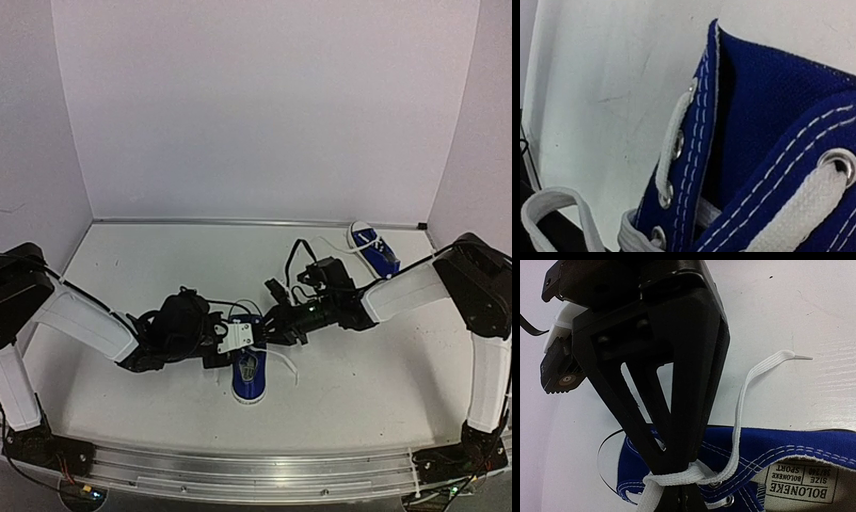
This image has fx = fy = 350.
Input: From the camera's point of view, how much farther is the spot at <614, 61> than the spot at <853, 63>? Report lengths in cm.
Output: by 19.3 centimetres
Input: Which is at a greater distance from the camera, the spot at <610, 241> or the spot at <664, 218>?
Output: I think the spot at <610, 241>.
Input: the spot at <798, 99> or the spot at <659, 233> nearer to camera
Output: The spot at <798, 99> is nearer.
